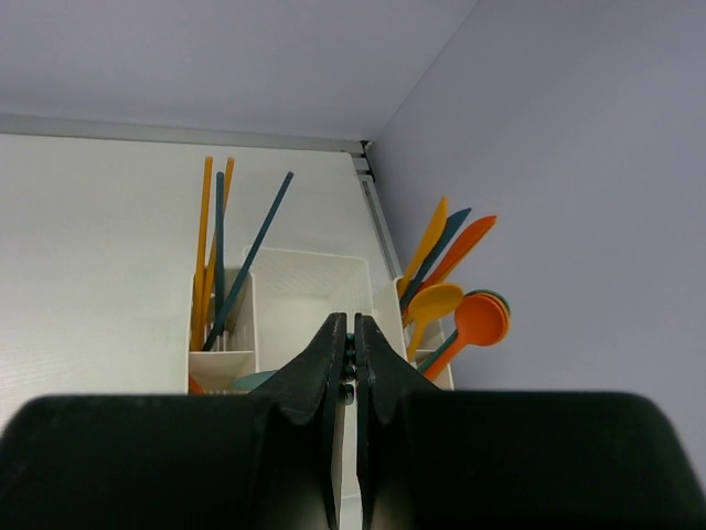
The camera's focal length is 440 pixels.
<question>Q: distance between point <548, 103> and the side wall seen at <574, 166>, in cm? Number only.</question>
<answer>6.7</answer>
<question>Do you see a white container anywhere?</question>
<answer>Yes.</answer>
